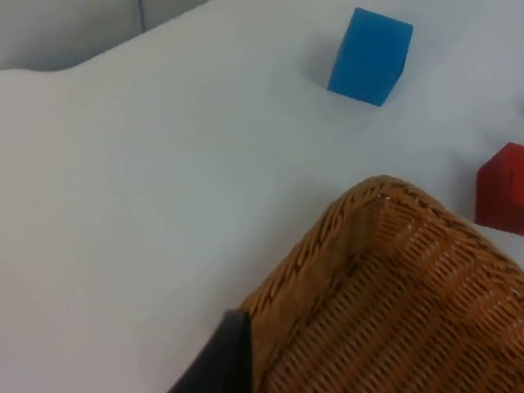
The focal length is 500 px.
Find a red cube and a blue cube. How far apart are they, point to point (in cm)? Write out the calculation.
Red cube: at (499, 210), depth ≈ 37.1 cm
Blue cube: at (368, 69), depth ≈ 39.6 cm
Difference across the image ≈ 14.3 cm
Depth difference = 39.6 - 37.1 = 2.5 cm
Straight-line distance = √(difference across the image² + depth difference²) = √(14.3² + 2.5²) = 14.5 cm
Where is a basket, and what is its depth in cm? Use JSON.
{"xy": [391, 299], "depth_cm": 35.8}
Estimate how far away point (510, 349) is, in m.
0.344
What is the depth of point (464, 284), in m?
0.339
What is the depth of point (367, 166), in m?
0.409
